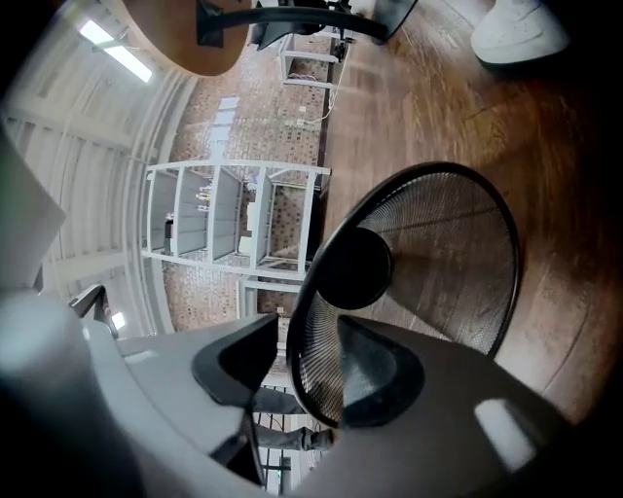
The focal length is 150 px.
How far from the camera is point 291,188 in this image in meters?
1.662

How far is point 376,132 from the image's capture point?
1.358 feet

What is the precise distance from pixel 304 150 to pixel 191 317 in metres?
2.963

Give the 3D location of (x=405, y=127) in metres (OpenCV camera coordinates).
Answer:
(0.234, -0.301, 0.268)

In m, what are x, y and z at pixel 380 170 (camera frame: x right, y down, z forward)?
(0.214, -0.243, 0.403)

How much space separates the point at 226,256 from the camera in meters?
1.553

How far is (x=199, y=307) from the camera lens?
184.1 centimetres

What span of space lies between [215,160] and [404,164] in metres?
1.395

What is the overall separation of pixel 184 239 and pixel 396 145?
5.937ft

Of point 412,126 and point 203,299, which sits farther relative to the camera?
point 203,299

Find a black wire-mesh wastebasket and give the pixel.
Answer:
(458, 254)

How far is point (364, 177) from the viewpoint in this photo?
51.3 cm

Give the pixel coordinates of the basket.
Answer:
(440, 248)

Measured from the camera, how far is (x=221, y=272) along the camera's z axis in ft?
5.882

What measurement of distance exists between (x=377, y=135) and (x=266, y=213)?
1.301 m

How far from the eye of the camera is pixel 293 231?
5.758 ft

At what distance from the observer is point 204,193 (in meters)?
1.140

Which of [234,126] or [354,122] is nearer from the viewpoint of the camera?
[354,122]

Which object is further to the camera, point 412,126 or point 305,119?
point 305,119
